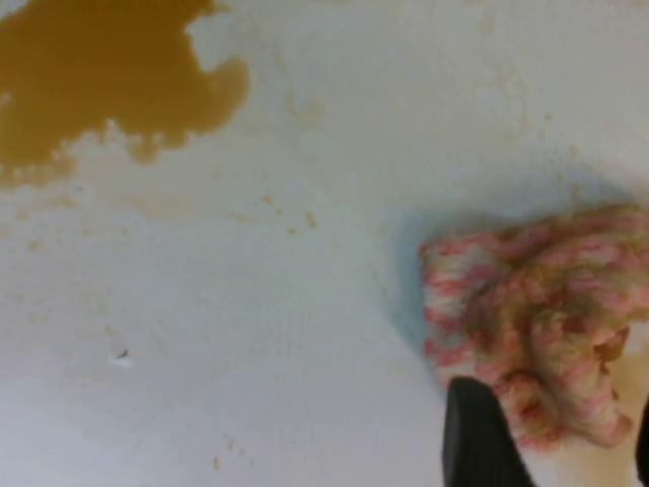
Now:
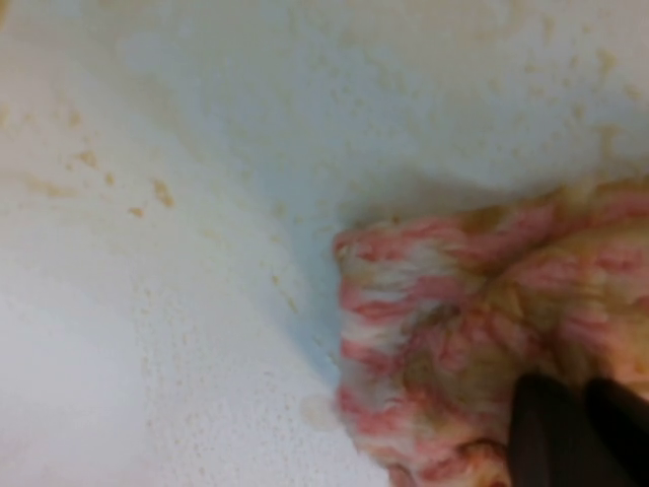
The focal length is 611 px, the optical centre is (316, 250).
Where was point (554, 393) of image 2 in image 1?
on the gripper
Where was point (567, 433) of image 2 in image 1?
on the gripper
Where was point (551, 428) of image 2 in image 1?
on the gripper
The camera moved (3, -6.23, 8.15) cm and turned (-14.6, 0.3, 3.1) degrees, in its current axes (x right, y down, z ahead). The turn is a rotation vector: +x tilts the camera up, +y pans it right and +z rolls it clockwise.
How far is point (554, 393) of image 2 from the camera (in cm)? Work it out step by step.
Match in image 1: it moves with the camera, so can't triangulate
Depth by eye ~ 10.3 cm
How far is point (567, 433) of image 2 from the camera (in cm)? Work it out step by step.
Match in image 1: it moves with the camera, so can't triangulate
Depth by eye ~ 8.9 cm
